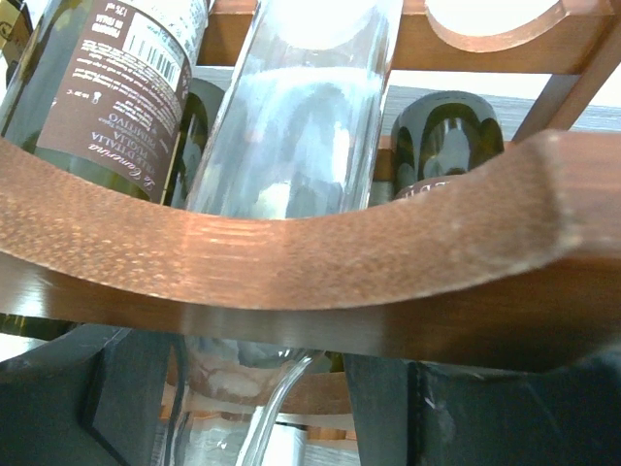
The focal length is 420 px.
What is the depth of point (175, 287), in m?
0.060
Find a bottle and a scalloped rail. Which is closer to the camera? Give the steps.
Bottle: pixel (88, 114), depth: about 16.1 cm
Scalloped rail: pixel (506, 272), depth: about 4.5 cm
Compare the depths: 4.5 < 16.1
Closer to the camera: scalloped rail
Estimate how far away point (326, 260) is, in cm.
6.0
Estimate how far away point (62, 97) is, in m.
0.162
